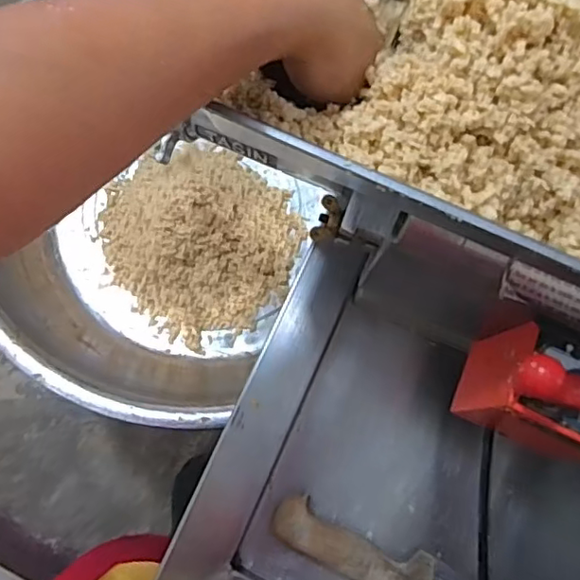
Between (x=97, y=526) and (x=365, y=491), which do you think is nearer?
(x=365, y=491)

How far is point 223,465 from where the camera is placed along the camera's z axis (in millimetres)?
501

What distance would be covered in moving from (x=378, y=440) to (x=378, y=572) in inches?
4.08

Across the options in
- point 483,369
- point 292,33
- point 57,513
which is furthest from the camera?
point 57,513

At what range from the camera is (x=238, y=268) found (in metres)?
0.857

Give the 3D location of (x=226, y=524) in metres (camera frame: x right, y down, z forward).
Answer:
(-0.054, 0.191, 0.495)

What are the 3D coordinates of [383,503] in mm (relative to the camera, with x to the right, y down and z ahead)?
(77, 179, 518)

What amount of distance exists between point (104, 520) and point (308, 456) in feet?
2.987

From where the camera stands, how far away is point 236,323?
89.3 cm

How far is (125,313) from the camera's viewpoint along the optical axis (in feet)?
2.869

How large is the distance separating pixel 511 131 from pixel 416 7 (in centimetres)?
8.3

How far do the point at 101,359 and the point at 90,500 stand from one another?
500 millimetres

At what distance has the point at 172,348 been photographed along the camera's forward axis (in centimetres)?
87.8

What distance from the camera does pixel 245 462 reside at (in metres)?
0.503

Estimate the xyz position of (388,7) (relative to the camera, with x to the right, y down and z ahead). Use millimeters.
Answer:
(58, -169, 347)

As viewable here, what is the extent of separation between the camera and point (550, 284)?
0.356 metres

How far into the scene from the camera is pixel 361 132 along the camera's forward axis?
29.0 centimetres

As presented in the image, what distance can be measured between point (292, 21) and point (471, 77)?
97mm

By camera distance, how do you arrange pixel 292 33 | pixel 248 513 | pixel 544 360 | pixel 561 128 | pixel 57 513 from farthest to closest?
1. pixel 57 513
2. pixel 248 513
3. pixel 544 360
4. pixel 561 128
5. pixel 292 33

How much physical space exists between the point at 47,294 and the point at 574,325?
72.5 centimetres

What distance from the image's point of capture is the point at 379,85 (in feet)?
0.965

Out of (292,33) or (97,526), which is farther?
(97,526)

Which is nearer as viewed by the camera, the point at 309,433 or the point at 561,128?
the point at 561,128
